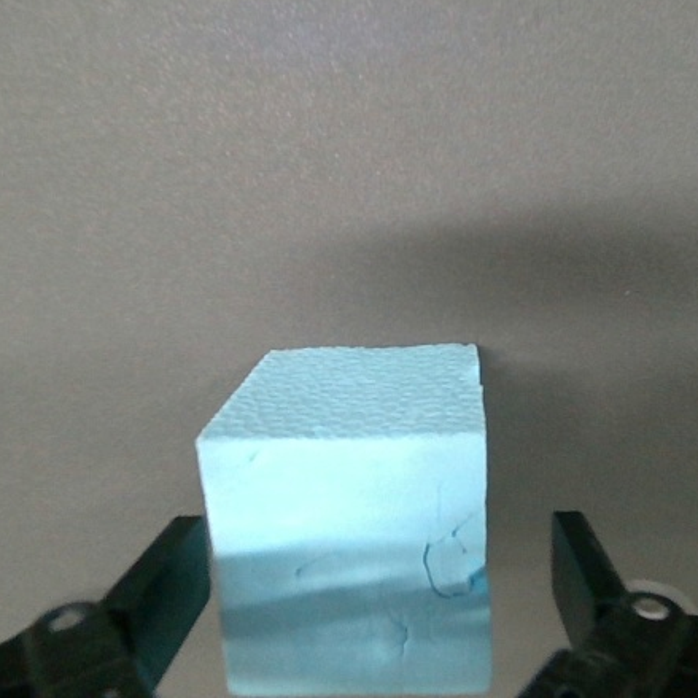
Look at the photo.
| three-part TCP move to the blue block at (345, 515) (m; positive means right and up and forward) | (-0.004, 0.030, -0.045) |
